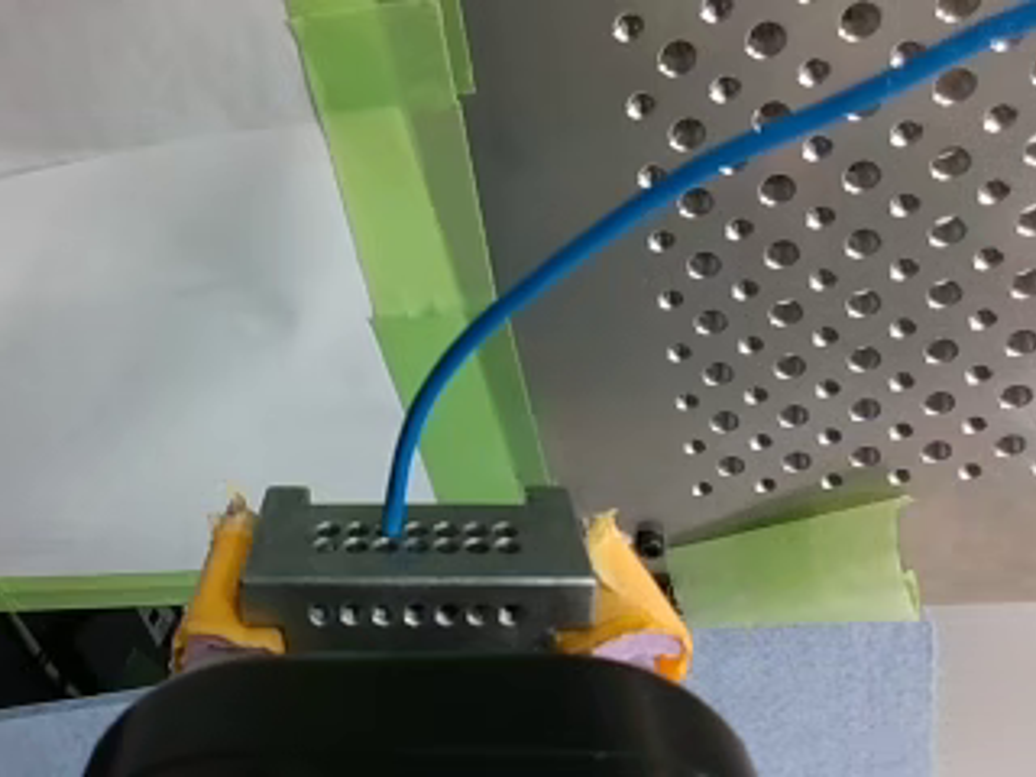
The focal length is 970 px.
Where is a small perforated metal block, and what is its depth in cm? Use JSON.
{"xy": [484, 581], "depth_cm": 11.1}
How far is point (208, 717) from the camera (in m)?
0.079
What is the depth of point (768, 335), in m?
0.284
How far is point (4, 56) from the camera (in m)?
0.281
